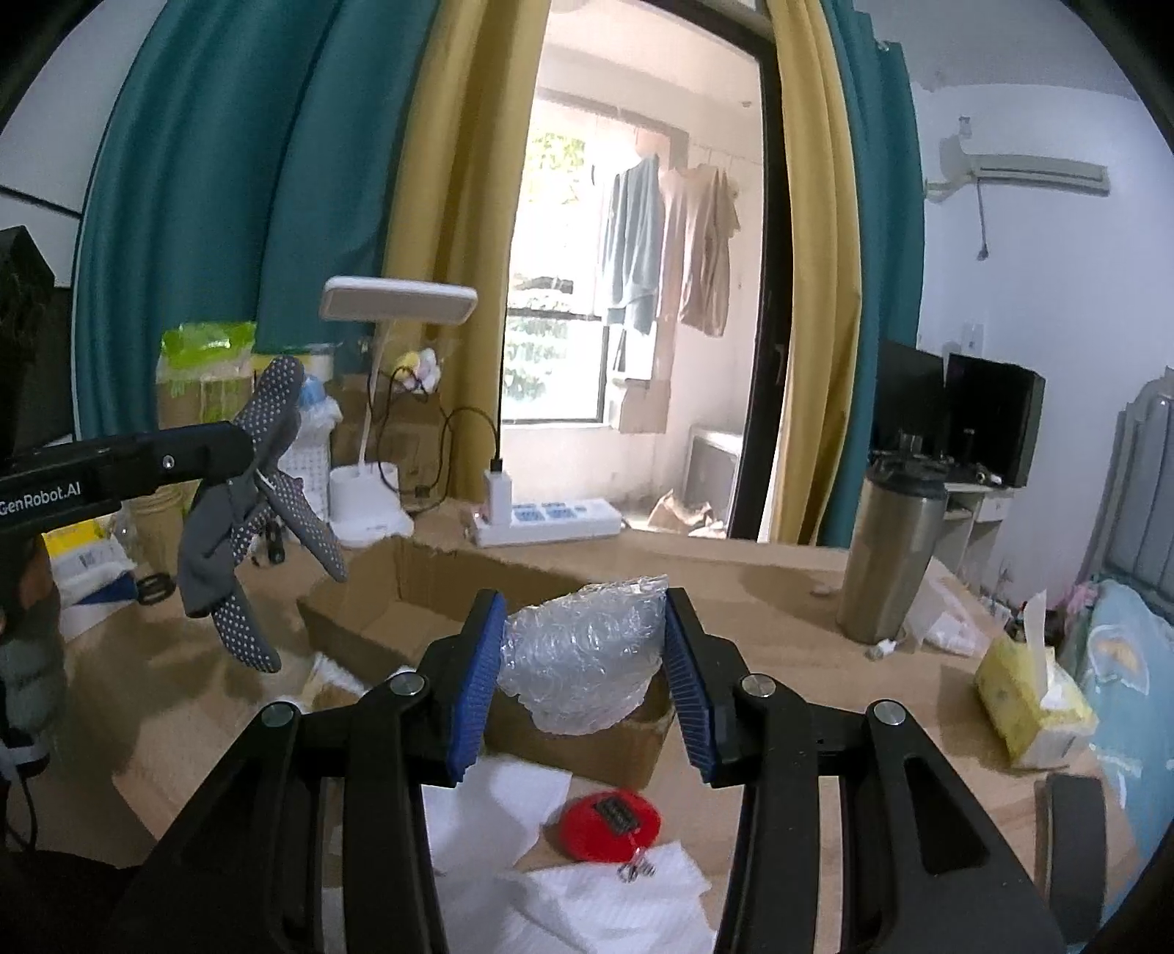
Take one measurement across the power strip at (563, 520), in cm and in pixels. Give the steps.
Actual size ≈ 19.0 cm
Edges: (472, 527), (622, 517)
Apparent size = √((622 - 472)² + (527 - 517)²) = 150 px
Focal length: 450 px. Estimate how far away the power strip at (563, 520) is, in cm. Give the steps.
Distance = focal length × actual size / apparent size = 450 × 19.0 / 150 = 57.0 cm
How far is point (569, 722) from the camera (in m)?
0.127
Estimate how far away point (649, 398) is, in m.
2.224
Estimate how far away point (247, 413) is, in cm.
15.1
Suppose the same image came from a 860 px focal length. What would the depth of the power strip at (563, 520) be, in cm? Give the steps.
Distance = focal length × actual size / apparent size = 860 × 19.0 / 150 = 108.9 cm
